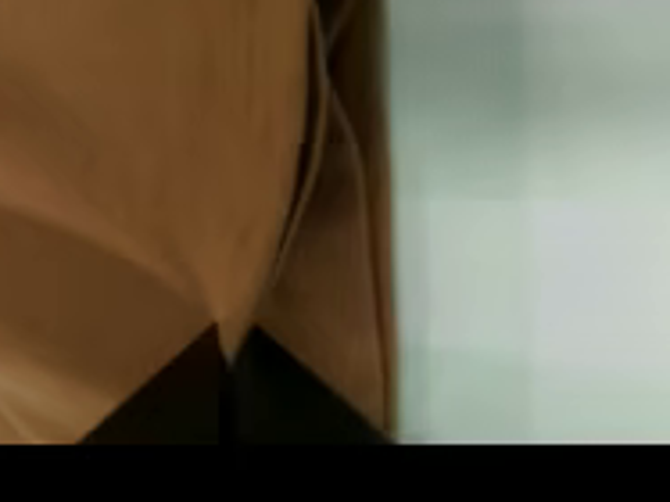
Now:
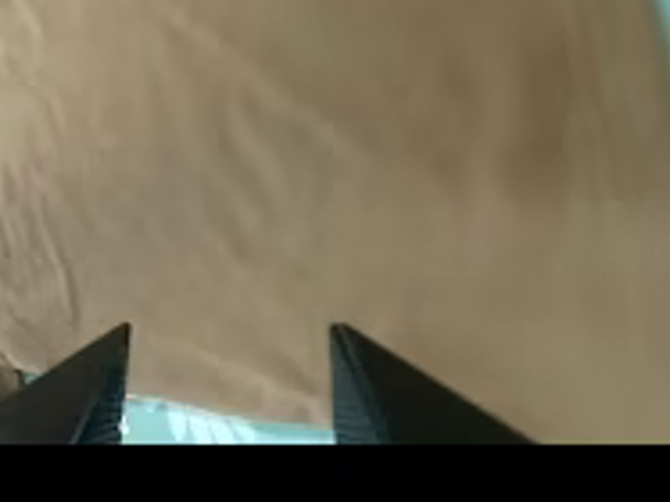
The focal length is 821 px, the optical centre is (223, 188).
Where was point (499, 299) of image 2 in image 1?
out of view
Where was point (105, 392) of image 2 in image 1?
on the gripper
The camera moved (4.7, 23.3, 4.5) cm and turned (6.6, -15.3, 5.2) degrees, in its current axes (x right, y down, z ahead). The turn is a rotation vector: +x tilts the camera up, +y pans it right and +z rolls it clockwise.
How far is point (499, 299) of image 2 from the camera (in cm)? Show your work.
Match in image 1: out of view, so can't triangulate
Estimated depth ~ 22.6 cm
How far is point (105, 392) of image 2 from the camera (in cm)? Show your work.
Match in image 1: it moves with the camera, so can't triangulate
Estimated depth ~ 16.5 cm
